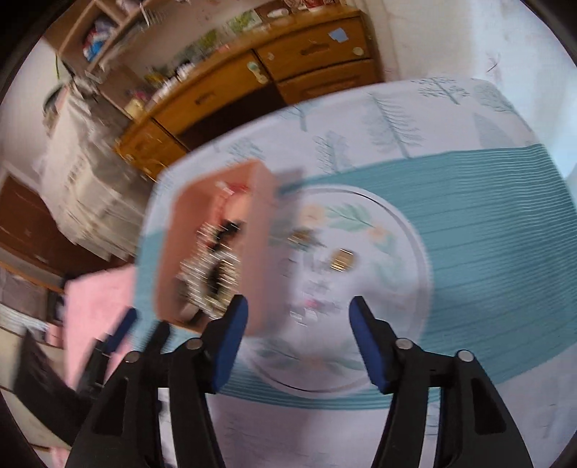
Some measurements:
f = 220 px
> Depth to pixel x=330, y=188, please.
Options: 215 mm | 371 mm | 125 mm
215 mm
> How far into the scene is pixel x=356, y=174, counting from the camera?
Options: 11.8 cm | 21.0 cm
21.0 cm
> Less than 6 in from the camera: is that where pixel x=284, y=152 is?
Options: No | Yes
No
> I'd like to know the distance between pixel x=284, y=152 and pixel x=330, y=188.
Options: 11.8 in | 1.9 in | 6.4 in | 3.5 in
3.5 in
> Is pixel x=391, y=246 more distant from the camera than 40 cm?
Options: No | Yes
No
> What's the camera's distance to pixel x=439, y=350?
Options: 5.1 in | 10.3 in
5.1 in
